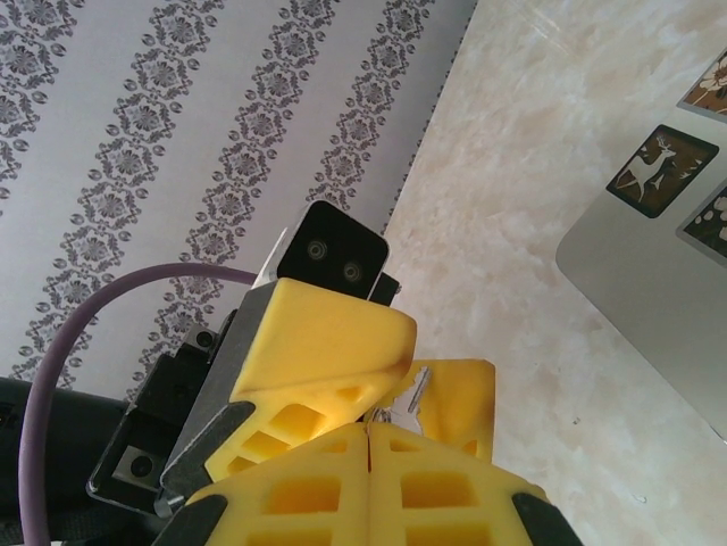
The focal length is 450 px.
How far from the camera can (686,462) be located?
237 mm

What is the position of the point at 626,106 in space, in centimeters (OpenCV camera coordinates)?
(20.7, -13.5, 34.9)

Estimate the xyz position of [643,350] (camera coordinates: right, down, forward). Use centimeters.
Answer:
(12.2, 3.2, 19.4)

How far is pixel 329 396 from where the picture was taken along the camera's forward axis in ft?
0.311

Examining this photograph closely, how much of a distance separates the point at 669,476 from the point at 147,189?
0.604 meters

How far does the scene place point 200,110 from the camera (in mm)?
588

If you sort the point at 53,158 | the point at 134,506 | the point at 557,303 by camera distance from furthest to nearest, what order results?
the point at 53,158
the point at 557,303
the point at 134,506

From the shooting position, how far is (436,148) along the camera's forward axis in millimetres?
593

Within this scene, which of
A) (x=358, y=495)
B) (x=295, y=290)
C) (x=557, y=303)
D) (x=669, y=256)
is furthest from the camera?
(x=557, y=303)

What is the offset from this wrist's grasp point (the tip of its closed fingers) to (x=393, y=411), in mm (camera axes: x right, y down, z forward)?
(8, 4, 39)

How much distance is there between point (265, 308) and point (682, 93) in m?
0.350

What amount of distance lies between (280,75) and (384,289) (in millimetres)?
523

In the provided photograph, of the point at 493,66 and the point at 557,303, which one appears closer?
the point at 557,303

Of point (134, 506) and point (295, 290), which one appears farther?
point (134, 506)

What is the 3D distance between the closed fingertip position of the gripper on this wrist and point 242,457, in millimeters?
33

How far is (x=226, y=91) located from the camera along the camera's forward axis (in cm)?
59.6

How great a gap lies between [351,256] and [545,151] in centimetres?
29.8

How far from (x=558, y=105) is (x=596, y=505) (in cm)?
33.8

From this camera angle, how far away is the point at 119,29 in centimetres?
53.6

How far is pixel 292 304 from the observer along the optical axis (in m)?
0.105

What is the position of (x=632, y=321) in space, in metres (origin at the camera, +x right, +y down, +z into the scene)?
(0.122, 0.020, 0.202)

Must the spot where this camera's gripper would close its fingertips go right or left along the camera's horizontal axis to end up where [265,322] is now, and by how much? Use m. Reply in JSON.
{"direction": "left", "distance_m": 0.023}

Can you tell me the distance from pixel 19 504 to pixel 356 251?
15.4 centimetres

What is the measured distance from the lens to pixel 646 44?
352mm

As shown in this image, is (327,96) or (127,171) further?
(327,96)

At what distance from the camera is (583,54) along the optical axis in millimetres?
411

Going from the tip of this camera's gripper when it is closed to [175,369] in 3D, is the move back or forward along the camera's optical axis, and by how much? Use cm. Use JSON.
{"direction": "forward", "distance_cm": 5.4}
